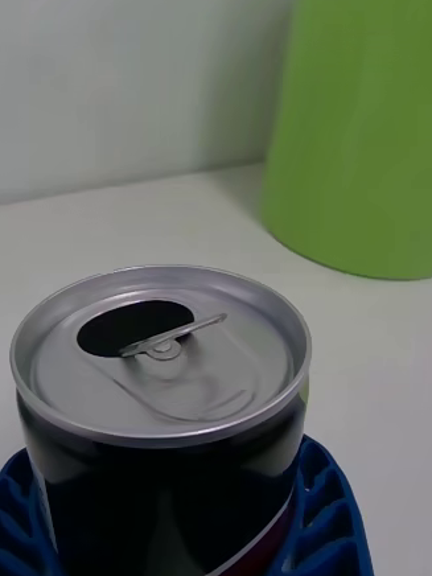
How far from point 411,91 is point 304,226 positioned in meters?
0.103

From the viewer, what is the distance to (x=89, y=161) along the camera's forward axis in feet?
1.232

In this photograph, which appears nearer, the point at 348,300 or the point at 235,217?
the point at 348,300

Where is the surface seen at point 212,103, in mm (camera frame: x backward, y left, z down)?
(-403, 3, -144)

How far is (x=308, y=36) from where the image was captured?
11.78 inches

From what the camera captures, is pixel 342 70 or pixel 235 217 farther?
pixel 235 217

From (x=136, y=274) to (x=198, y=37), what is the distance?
29.3cm

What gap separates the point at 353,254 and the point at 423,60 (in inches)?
4.69

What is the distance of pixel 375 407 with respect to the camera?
256mm

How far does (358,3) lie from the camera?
0.880 feet

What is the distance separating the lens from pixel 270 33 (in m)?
0.395

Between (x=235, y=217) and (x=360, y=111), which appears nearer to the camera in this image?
(x=360, y=111)

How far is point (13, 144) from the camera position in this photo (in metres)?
0.339

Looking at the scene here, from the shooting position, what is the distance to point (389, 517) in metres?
0.209

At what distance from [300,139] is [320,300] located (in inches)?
3.97

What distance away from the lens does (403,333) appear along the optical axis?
12.06 inches

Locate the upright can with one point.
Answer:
(163, 432)

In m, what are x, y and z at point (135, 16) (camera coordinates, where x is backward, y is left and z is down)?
(-0.334, 0.053, -0.179)
